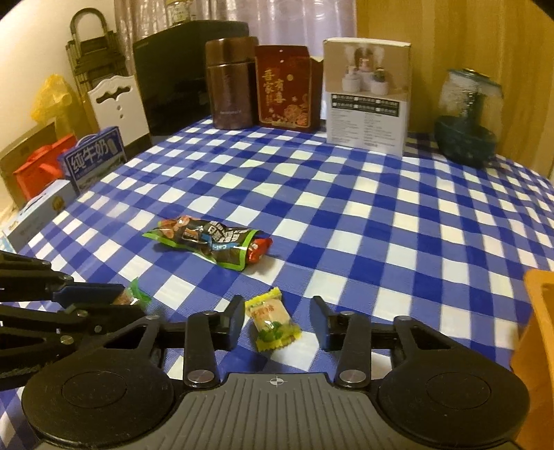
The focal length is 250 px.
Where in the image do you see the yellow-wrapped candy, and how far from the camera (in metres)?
(274, 320), 0.162 metres

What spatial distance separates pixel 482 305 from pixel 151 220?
0.34 m

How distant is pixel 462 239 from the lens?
0.703 ft

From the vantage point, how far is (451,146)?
1.098 ft

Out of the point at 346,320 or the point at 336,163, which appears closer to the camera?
the point at 346,320

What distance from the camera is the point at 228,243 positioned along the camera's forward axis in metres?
0.21

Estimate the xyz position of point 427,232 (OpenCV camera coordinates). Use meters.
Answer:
(0.152, -0.007, 0.226)

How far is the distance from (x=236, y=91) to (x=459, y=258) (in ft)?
1.49

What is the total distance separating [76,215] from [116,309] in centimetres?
26.1

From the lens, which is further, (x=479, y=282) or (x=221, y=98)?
(x=221, y=98)

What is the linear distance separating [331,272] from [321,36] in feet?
4.26

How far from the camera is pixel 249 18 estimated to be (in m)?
1.03

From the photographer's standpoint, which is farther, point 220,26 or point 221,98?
point 220,26

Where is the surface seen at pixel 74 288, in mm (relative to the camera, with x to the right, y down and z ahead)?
(-127, 31, 126)

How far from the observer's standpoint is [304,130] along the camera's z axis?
1.446 ft

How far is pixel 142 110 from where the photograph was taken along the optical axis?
3.801ft

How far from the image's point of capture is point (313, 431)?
0.04 metres

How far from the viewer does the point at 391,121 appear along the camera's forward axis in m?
0.33
